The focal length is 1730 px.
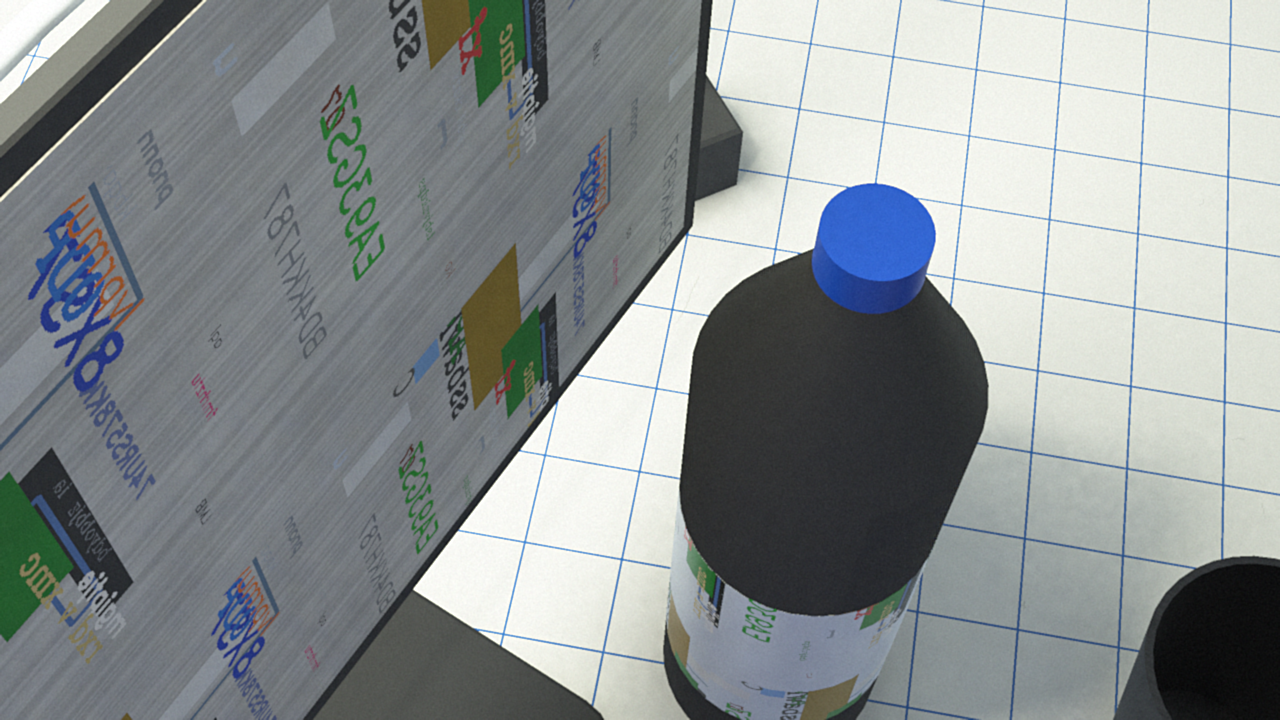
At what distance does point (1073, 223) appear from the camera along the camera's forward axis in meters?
0.821

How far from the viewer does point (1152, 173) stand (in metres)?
0.836

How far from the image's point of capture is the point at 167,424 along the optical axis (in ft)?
1.287

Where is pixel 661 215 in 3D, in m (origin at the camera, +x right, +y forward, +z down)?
(0.008, 0.644, -0.054)

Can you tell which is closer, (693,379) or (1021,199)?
(693,379)

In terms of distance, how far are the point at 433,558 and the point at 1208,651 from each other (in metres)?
0.305

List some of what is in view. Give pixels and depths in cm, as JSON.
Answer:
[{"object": "bottle", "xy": [817, 467], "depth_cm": 48.0}]

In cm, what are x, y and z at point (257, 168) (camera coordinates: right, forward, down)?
(-8.2, 37.0, -4.1)

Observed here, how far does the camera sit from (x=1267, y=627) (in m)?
0.652

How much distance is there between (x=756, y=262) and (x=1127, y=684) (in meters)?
0.263

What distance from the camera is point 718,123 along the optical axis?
31.02 inches

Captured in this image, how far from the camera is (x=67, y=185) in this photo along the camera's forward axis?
31.4 cm

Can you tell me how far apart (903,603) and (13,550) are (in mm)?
316

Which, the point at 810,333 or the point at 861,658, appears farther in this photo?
the point at 861,658

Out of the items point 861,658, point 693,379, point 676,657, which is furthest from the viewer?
point 676,657

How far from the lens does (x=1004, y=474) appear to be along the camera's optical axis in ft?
2.475

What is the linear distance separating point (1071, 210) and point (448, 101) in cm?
46.4

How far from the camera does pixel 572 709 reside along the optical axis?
0.688m
